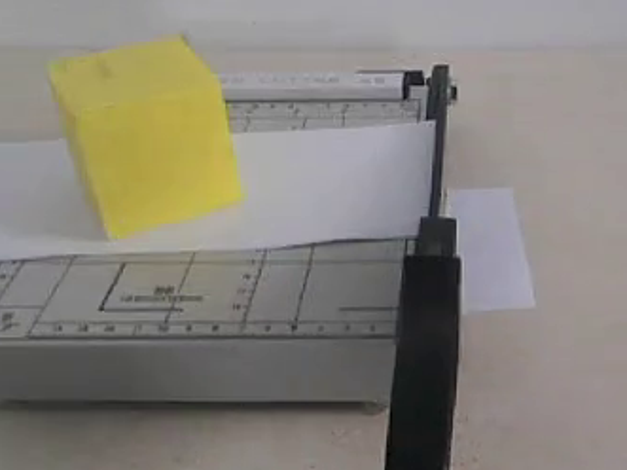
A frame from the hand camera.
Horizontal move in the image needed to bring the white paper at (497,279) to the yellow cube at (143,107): left.
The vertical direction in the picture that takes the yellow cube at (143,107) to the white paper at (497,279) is down.
